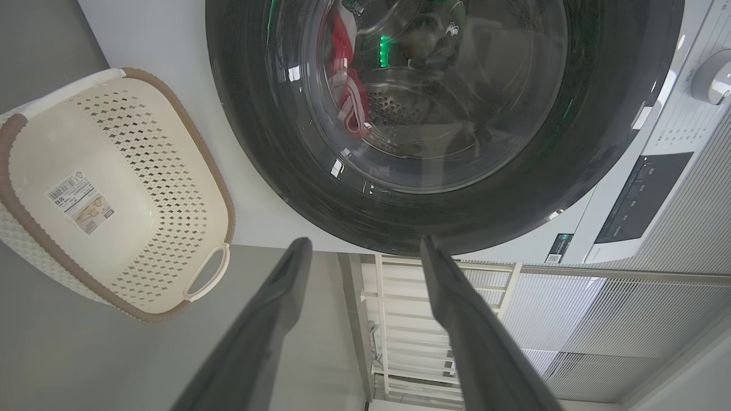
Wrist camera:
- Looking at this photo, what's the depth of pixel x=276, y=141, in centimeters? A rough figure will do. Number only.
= 36
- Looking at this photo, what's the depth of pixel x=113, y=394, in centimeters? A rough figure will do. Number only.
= 41
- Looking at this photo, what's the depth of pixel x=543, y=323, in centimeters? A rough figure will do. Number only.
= 166
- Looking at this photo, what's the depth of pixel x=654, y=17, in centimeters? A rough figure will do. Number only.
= 23
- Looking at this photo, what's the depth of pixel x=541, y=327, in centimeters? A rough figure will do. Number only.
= 168
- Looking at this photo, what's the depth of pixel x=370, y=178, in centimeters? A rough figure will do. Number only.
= 40
